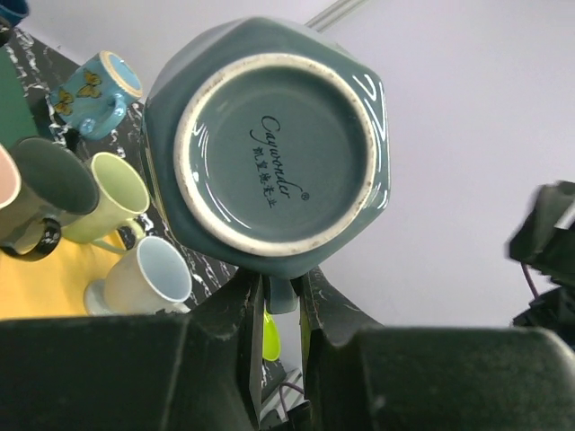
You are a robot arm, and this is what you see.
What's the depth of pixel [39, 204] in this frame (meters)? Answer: About 0.307 m from the camera.
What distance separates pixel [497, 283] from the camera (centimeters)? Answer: Close to 73.0 cm.
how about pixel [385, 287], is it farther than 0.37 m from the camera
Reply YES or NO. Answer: YES.
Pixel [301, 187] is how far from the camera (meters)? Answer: 0.087 m from the camera.
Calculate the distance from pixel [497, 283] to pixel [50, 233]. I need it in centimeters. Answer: About 78.4 cm apart.
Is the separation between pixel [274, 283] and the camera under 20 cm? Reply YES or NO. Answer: YES.
